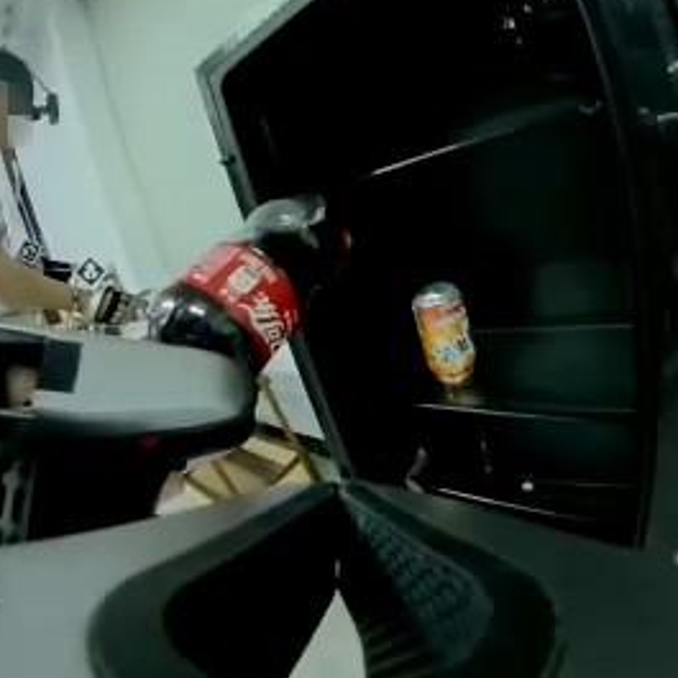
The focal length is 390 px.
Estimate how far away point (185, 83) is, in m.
1.332
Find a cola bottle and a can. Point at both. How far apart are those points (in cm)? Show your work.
Cola bottle: at (239, 303), depth ≈ 15.9 cm
Can: at (438, 308), depth ≈ 45.2 cm
Offset in the image plane ≈ 15.2 cm
Depth offset = 45.2 - 15.9 = 29.3 cm
Total distance = sqrt(offset in the image plane^2 + depth offset^2) = sqrt(15.2^2 + 29.3^2) = 33.0 cm
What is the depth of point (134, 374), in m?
0.119
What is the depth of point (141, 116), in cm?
162.2
